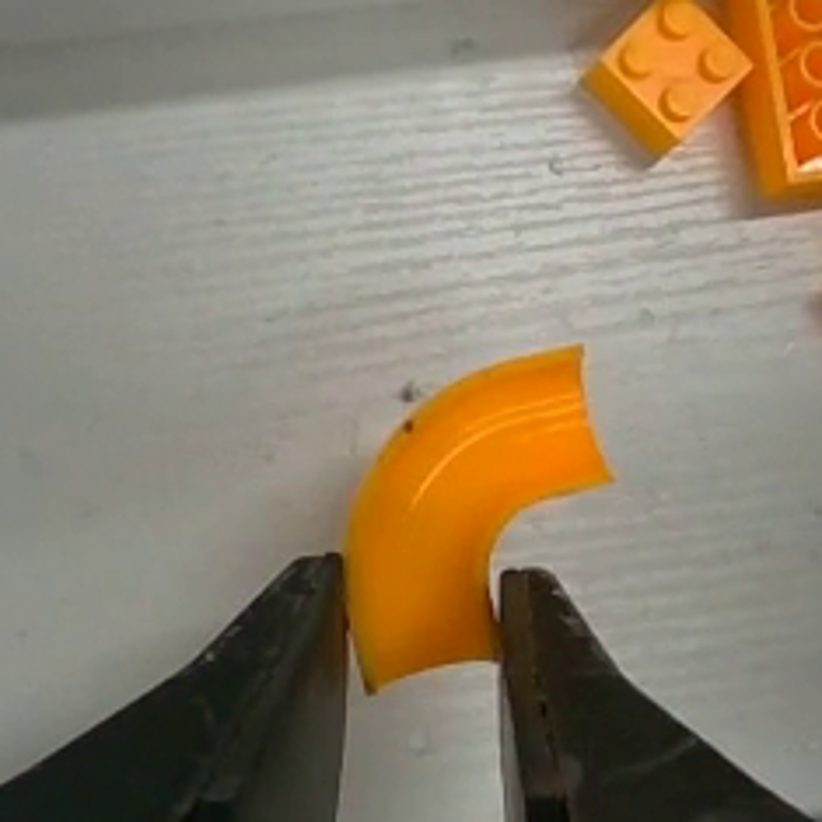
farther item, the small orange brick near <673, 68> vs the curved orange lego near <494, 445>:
The small orange brick
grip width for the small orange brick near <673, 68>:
18 millimetres
